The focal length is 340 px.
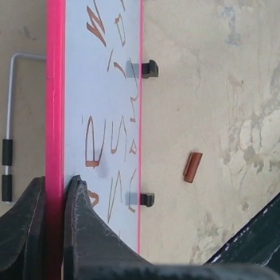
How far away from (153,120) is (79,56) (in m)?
0.292

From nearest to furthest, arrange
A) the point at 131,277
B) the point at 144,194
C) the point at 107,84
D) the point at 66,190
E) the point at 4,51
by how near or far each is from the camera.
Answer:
the point at 131,277, the point at 66,190, the point at 107,84, the point at 4,51, the point at 144,194

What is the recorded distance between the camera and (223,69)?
0.498m

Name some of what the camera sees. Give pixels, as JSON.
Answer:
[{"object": "whiteboard", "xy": [108, 56]}, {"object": "wire stand", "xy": [8, 112]}]

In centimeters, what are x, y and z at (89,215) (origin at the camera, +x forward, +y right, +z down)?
(10.1, -1.5, 2.2)

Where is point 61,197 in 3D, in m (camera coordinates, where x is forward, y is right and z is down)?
(0.122, -0.029, 0.021)

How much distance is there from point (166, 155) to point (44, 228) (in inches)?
13.66

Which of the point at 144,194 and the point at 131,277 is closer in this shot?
the point at 131,277

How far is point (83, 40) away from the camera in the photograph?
15.3 centimetres

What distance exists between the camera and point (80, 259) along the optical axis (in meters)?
0.069

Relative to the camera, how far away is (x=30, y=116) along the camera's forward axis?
342 millimetres

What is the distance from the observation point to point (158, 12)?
1.418 feet

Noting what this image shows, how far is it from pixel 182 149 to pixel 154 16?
0.173 m

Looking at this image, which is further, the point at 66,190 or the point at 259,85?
the point at 259,85

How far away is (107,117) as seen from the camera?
0.213 metres

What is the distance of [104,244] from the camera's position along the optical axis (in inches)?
3.17

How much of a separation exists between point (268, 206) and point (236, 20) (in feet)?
0.920

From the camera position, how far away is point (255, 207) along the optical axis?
21.44 inches
